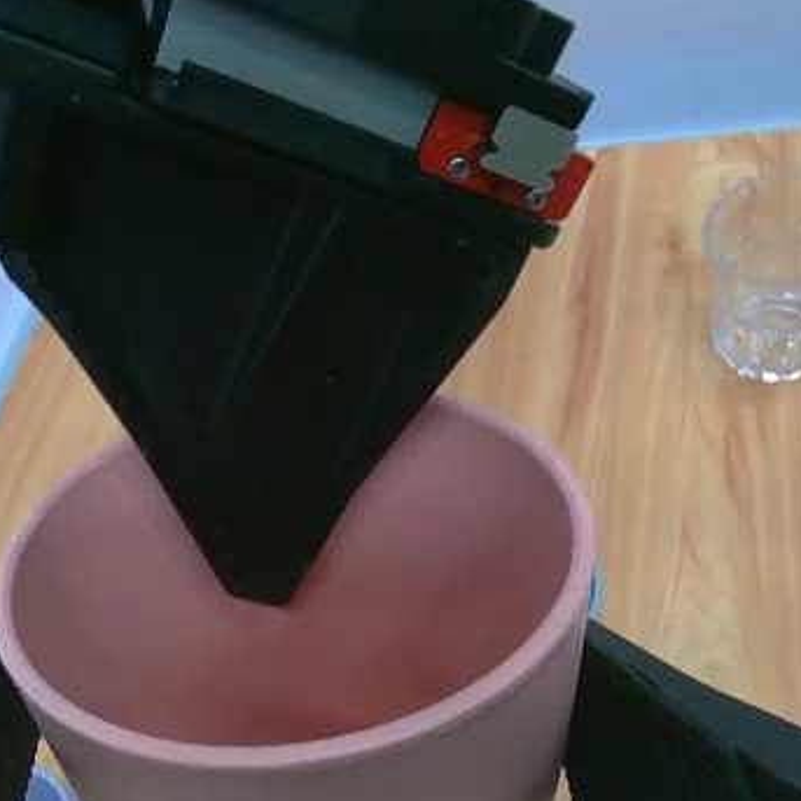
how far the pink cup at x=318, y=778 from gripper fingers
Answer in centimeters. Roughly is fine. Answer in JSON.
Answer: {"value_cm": 5}
